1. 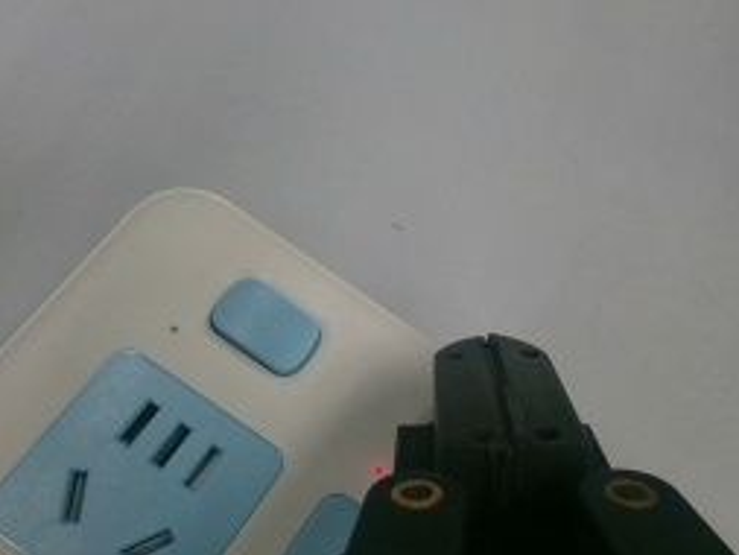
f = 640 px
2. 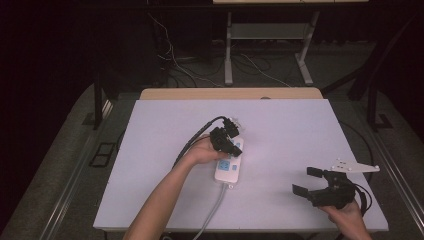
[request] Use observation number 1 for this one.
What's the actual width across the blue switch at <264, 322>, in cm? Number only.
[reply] 1.2
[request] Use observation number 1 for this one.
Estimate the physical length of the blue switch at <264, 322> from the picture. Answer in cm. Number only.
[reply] 1.9
